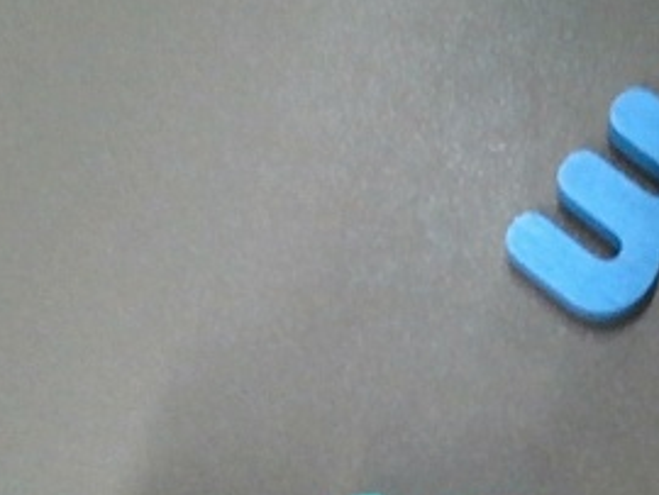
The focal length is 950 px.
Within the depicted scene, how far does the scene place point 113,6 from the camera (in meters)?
0.18

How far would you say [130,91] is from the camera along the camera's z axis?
0.18 m

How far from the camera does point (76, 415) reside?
0.17 m

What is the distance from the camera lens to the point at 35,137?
0.18 meters

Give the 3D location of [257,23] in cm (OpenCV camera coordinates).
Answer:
(-1.2, -4.0, 17.7)

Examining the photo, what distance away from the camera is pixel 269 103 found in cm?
17.3

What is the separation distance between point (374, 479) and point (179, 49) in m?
0.09

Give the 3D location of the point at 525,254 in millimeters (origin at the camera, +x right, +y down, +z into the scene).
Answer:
(32, 1, 151)

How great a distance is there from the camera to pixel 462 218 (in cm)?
16.1

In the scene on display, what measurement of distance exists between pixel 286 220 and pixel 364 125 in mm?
22

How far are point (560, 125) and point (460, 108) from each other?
0.70 inches

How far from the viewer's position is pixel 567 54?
16.4 cm

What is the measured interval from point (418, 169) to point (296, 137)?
0.02 m

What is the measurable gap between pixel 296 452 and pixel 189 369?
0.93 inches

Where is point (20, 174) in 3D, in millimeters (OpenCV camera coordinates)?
(-54, -13, 180)

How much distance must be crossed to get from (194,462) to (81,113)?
0.217ft

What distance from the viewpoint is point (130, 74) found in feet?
0.59

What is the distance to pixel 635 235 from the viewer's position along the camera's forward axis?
5.80 inches
